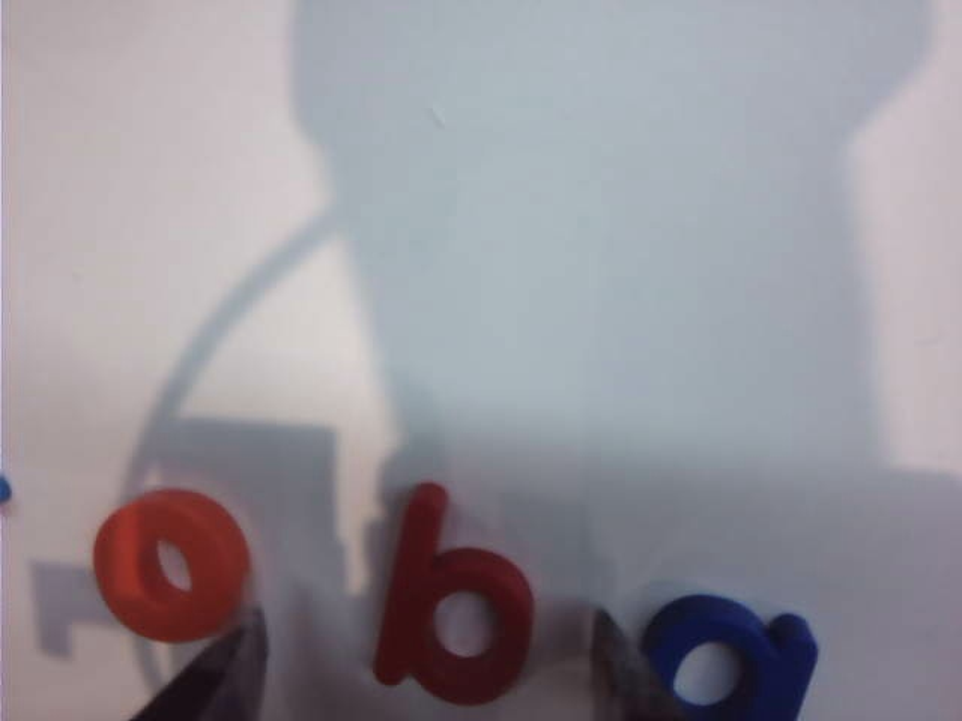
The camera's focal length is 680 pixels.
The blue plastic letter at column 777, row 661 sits 9.9 cm from the camera.
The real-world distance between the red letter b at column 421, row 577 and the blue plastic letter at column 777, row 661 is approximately 5.3 cm.
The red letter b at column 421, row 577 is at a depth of 10.3 cm.
